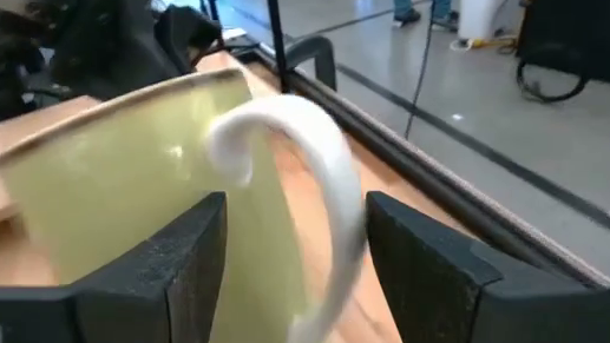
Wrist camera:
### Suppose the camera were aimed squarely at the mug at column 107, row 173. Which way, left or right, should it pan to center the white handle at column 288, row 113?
Right

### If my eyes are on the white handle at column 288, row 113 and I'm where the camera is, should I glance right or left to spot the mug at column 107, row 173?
Left

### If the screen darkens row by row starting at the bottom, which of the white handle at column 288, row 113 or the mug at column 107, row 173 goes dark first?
The mug

